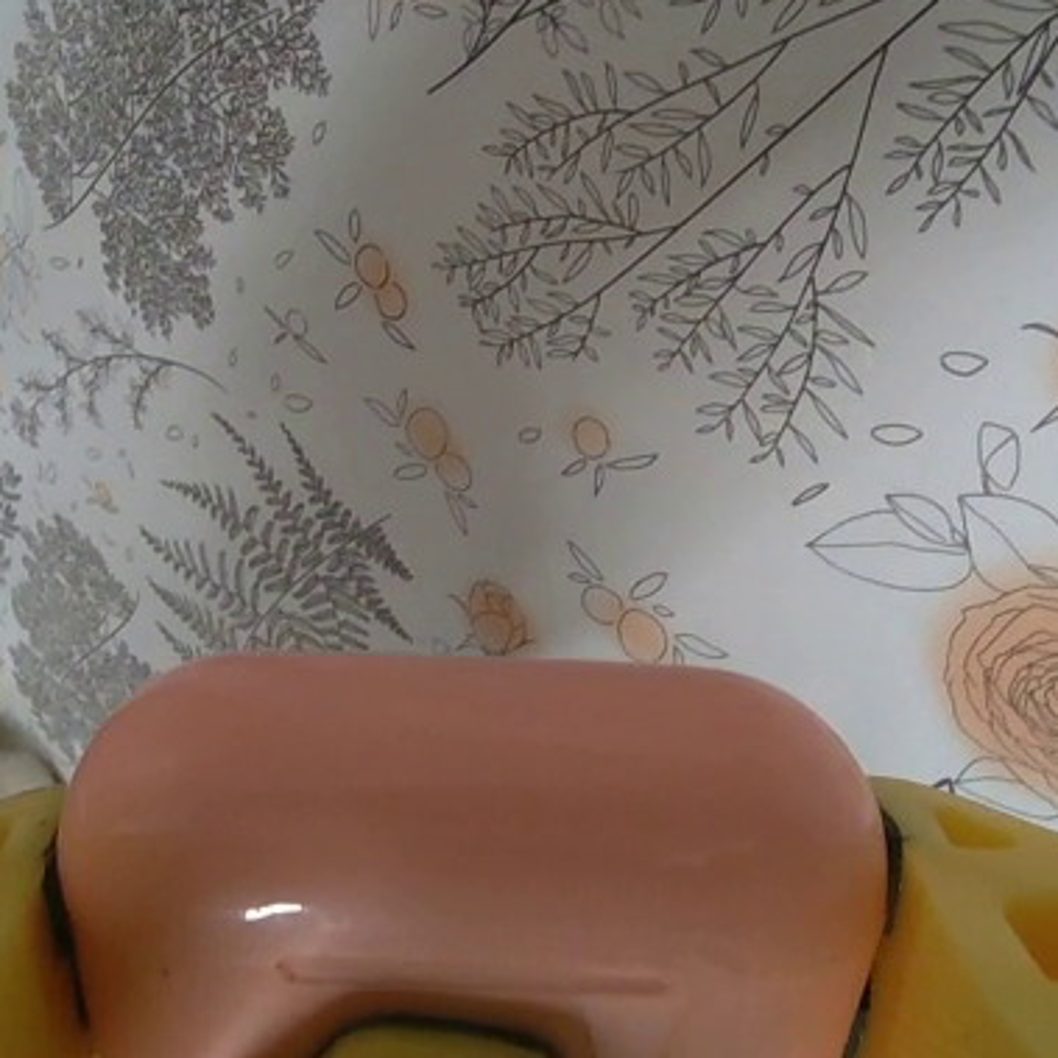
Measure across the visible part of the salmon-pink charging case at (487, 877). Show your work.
Actual size ≈ 5.7 cm
Edge pixels: (62, 877), (886, 877)
Apparent size = 886 - 62 = 824 px
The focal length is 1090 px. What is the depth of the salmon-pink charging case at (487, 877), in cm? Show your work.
Depth = focal length * actual size / apparent size = 1090 * 5.7 / 824 = 7.5 cm
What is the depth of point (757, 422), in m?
0.179
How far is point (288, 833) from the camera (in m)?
0.072
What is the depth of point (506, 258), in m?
0.201
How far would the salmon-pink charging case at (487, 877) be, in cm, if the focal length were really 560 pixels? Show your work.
Depth = focal length * actual size / apparent size = 560 * 5.7 / 824 = 3.9 cm
